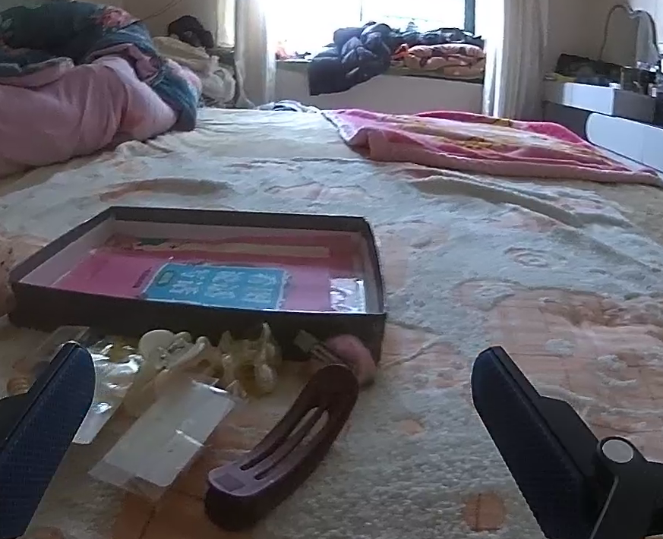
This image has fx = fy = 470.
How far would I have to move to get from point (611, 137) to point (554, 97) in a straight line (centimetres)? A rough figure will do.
Just about 79 centimetres.

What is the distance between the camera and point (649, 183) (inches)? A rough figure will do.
The depth is 36 inches.

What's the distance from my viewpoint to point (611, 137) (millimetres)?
Its depth is about 1979 millimetres.

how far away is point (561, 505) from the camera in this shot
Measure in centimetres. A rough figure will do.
Depth: 7 centimetres.

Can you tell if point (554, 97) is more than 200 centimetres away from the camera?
yes

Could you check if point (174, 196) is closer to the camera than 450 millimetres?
no

